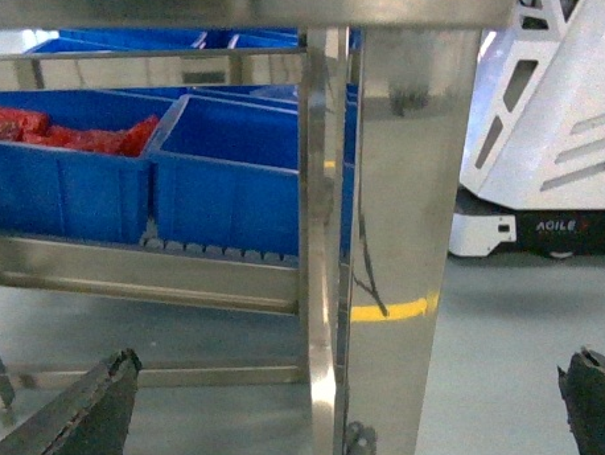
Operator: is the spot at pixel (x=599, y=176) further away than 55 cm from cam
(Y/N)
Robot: Y
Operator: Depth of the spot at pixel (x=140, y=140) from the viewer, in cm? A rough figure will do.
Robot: 108
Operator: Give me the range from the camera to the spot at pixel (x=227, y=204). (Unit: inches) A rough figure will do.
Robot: 37
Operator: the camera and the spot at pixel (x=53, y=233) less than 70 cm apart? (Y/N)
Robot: N
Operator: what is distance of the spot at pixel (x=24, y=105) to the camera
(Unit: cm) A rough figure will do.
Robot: 113
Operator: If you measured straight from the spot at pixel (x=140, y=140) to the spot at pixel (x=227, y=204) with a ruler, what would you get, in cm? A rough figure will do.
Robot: 28
